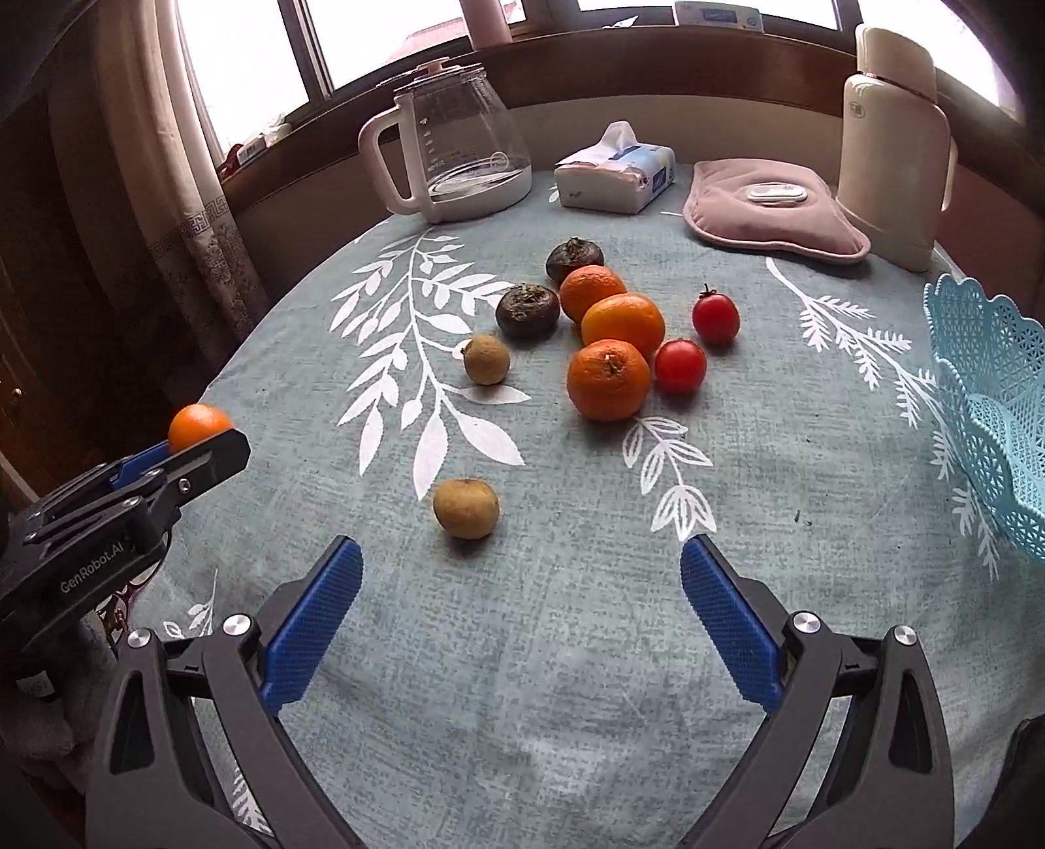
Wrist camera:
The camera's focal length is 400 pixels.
Prompt: the small brown fruit at (x=466, y=508) how wide
(in centimetres)
Response: Approximately 2.7 cm

Prompt: Who's closer to the camera, the dark wrinkled fruit at (x=571, y=255) or the red tomato at (x=680, y=366)?
Response: The red tomato

Prompt: need distance the small brown fruit at (x=466, y=508) to the red tomato at (x=680, y=366)
(in centimetres)
Response: Approximately 11.8 cm

